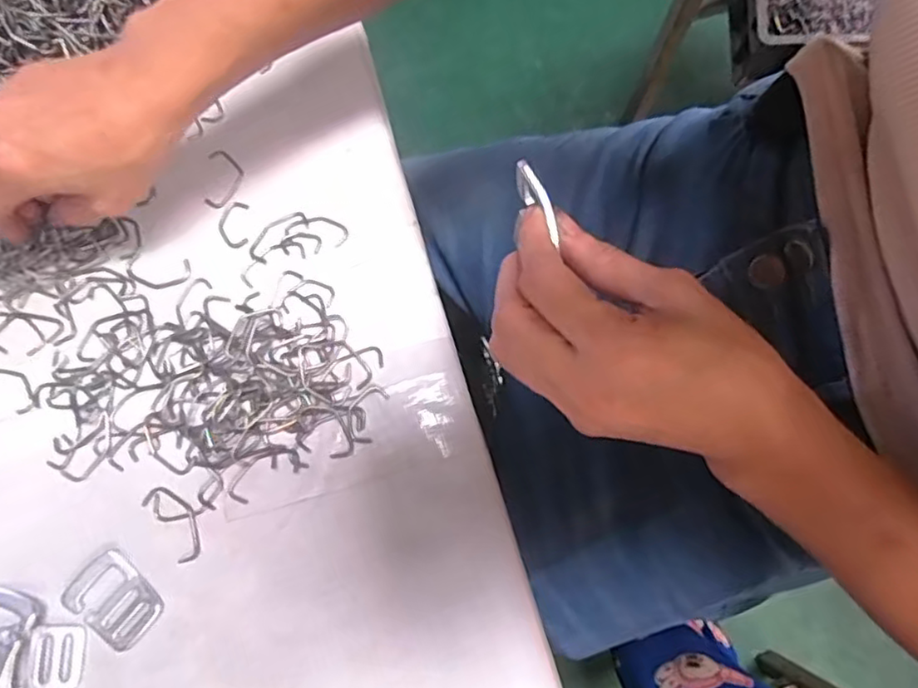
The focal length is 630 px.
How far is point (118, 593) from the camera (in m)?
0.314
